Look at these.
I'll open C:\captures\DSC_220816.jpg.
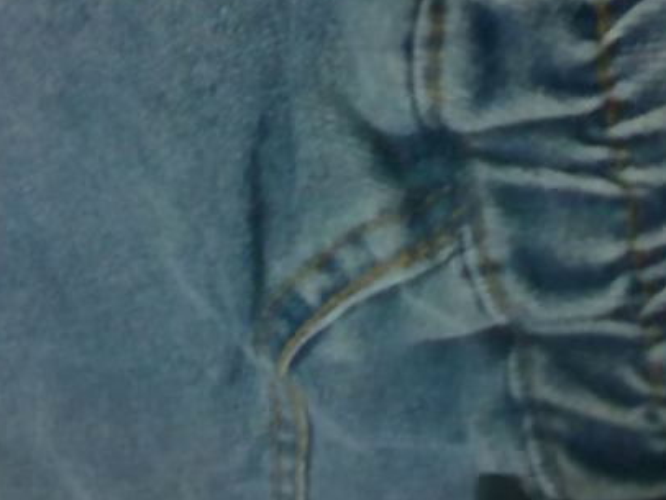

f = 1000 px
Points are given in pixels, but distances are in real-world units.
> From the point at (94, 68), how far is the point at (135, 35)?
0.018 m
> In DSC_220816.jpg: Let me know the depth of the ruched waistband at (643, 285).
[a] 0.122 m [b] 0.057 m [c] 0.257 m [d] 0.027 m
a
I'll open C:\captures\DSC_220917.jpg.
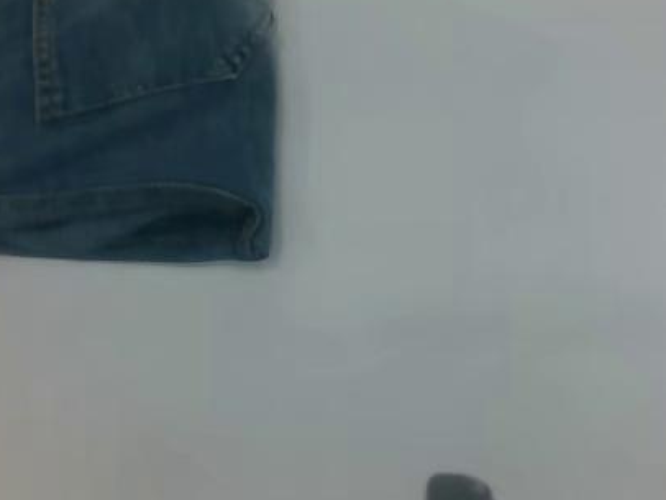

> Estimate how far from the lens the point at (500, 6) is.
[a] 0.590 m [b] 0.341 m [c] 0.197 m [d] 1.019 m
a
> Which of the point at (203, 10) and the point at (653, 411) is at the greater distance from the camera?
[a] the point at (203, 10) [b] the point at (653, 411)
a
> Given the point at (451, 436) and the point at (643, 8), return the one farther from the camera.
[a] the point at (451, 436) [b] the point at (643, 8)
b
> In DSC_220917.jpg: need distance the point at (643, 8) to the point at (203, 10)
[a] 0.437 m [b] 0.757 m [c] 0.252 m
c
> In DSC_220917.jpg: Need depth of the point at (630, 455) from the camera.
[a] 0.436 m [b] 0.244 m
a
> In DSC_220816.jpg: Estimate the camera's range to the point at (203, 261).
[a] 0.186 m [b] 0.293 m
a
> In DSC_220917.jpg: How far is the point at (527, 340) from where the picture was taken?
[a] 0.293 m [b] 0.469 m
b
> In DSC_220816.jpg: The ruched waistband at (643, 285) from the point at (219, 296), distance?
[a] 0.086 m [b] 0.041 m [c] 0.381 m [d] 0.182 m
a
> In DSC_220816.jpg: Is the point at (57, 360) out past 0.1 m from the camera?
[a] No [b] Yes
b
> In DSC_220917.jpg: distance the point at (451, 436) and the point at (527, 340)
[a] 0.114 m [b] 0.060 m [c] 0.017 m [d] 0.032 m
b
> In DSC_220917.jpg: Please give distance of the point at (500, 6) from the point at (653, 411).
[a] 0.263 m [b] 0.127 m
a
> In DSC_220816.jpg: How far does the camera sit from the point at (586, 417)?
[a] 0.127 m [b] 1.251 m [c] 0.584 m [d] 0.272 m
a
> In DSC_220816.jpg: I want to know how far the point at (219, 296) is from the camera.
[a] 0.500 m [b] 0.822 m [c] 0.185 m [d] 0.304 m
c
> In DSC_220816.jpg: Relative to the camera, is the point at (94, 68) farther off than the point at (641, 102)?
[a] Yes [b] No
a
